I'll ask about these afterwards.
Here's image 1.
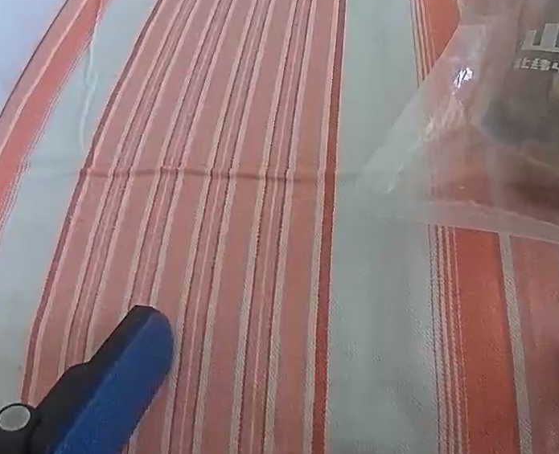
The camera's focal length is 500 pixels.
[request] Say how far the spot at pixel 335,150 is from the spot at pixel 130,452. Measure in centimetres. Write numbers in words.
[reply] Ten centimetres
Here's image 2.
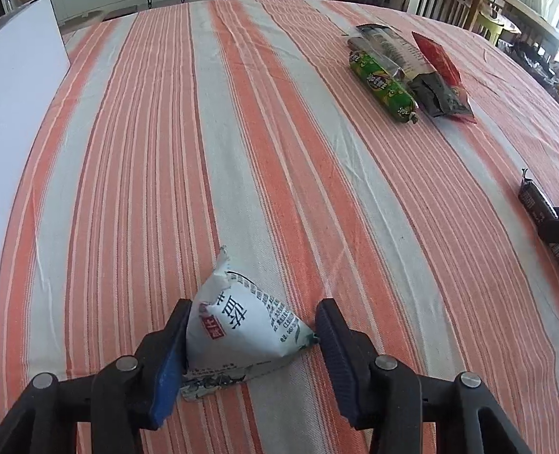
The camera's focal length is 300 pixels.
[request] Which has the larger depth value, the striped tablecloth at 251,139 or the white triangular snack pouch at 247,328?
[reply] The striped tablecloth
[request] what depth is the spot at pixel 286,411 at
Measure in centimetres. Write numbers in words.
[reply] Eleven centimetres
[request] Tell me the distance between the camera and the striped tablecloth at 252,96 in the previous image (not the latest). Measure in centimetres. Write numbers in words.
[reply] Sixteen centimetres
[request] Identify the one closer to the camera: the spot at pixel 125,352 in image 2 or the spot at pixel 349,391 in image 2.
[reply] The spot at pixel 349,391 in image 2
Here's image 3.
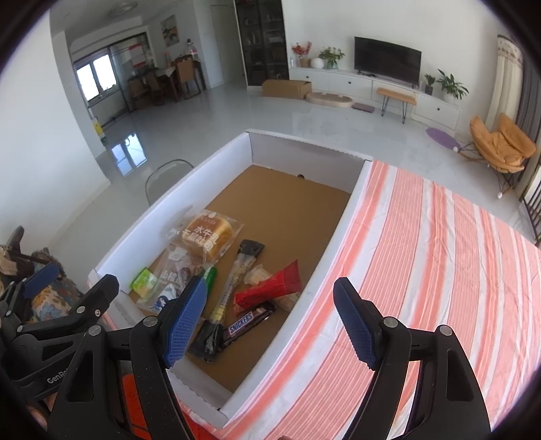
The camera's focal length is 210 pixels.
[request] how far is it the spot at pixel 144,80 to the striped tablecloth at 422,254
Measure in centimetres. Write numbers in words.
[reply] Five hundred two centimetres
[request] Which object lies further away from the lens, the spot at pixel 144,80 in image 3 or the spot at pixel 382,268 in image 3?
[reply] The spot at pixel 144,80 in image 3
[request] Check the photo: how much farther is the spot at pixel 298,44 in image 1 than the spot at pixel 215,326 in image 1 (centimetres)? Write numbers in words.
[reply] Five centimetres
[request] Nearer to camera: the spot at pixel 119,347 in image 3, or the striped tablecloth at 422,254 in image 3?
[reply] The spot at pixel 119,347 in image 3
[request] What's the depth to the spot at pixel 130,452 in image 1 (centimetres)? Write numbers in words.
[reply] Eleven centimetres
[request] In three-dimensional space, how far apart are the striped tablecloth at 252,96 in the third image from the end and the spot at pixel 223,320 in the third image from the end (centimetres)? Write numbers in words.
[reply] Eight centimetres
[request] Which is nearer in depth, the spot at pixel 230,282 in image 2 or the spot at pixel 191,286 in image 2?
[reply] The spot at pixel 230,282 in image 2
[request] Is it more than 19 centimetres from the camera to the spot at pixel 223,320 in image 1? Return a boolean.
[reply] False
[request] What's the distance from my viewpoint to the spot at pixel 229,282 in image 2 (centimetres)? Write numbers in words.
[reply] Nine centimetres
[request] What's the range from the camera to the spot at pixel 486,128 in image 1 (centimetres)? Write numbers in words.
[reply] Fourteen centimetres
